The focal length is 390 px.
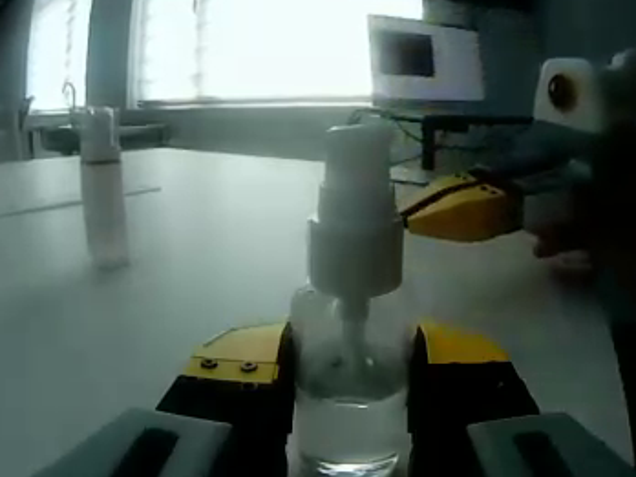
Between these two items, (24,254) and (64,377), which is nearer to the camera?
(64,377)

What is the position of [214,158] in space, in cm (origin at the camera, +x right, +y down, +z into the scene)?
(-27.6, -20.7, 98.7)

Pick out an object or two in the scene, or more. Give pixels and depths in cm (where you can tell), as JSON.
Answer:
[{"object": "translucent cover", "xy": [101, 136], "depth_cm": 23.8}, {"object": "clear pump bottle", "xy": [349, 415]}]

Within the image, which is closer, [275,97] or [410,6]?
[410,6]

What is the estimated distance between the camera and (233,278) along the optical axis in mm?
269

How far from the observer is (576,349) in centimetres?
15.9

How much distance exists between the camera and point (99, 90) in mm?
2090

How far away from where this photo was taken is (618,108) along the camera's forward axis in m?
0.175

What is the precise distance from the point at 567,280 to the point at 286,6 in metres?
1.466

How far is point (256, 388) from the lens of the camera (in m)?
0.080

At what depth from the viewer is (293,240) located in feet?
1.169

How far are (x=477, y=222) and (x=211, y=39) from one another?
172.5 cm

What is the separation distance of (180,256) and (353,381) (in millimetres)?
250

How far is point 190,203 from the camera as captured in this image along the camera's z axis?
499 millimetres

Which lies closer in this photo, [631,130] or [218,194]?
[631,130]

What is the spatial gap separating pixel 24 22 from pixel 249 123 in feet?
12.469

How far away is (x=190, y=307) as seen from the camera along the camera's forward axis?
0.736ft

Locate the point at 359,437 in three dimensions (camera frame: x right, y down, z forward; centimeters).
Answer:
(1.0, 5.5, 9.6)
